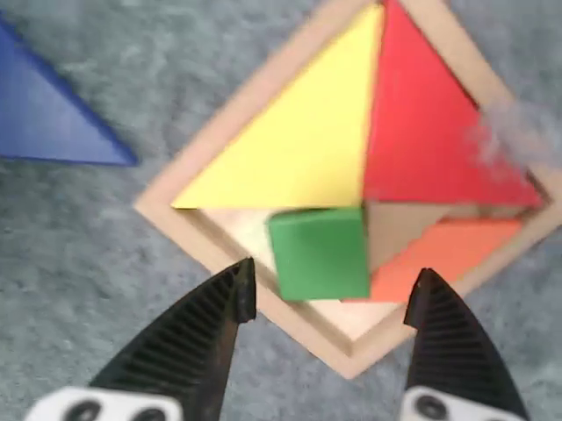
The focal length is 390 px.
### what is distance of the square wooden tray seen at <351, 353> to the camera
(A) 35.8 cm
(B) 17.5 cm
(B)

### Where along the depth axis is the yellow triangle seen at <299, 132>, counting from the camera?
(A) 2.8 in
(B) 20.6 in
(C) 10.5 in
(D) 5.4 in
(D)

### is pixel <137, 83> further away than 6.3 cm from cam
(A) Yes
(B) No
(A)

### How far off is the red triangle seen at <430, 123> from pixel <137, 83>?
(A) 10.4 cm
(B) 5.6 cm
(A)

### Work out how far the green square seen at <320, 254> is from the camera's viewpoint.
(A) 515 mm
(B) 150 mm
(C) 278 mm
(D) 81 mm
(B)

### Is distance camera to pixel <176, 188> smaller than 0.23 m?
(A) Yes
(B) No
(A)

